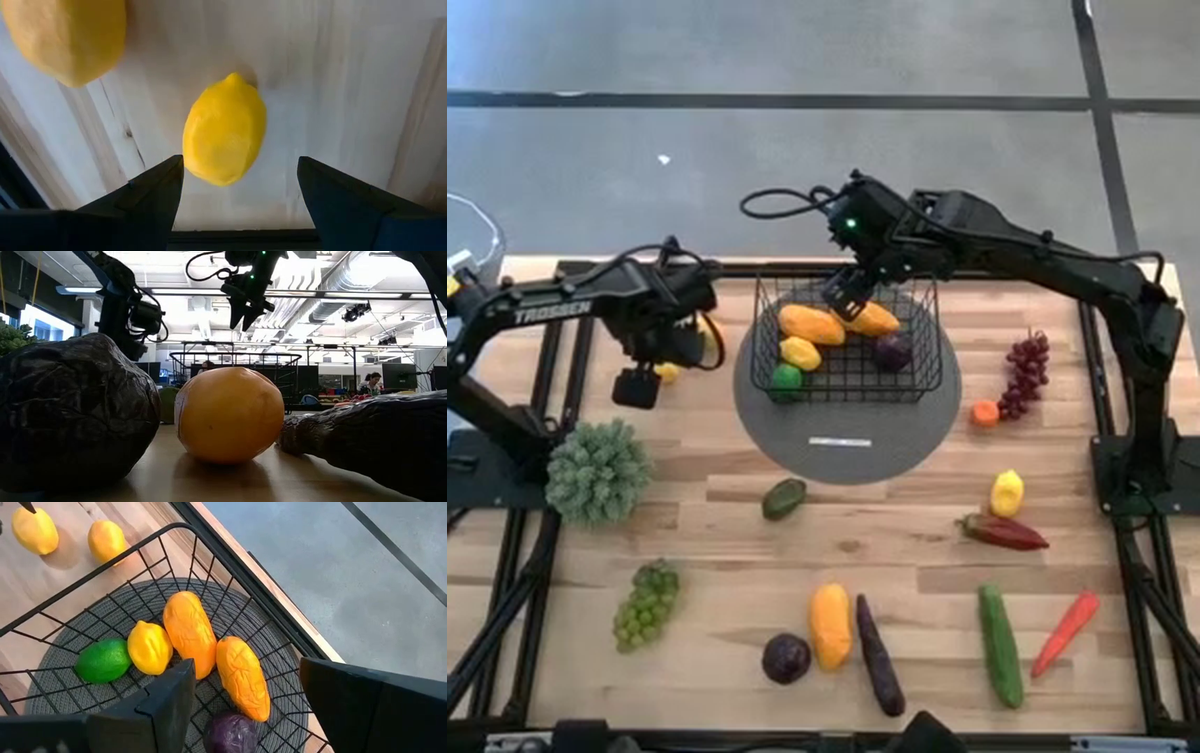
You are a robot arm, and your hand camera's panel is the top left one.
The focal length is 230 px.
Input: For my lab report, what is the width of the yellow lemon at <225, 130>?
Output: roughly 0.042 m
